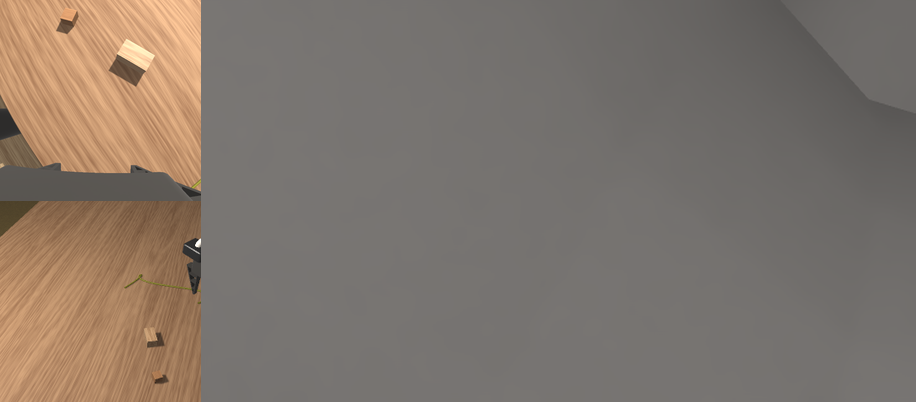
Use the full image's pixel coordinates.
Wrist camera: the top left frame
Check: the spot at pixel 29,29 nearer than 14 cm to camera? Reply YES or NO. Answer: NO
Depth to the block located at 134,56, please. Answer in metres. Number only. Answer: 0.244
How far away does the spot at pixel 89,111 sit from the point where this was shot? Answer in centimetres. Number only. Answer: 26.8
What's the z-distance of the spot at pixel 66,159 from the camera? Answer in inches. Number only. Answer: 10.5
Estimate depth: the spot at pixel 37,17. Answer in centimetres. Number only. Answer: 27.6
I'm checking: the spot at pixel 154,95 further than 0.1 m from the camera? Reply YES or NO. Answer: YES
